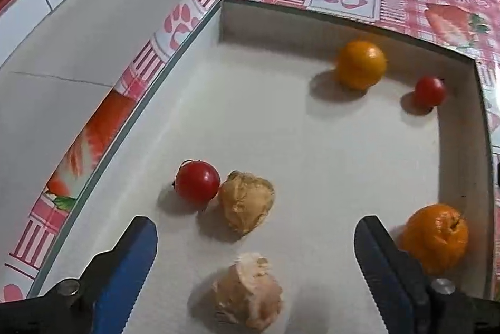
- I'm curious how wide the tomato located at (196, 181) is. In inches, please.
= 0.9
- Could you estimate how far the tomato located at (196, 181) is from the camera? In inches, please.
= 6.4
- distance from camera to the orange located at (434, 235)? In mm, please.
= 132
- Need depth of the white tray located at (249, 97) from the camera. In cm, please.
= 22.5
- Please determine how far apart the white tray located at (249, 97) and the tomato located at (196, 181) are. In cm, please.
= 8.3
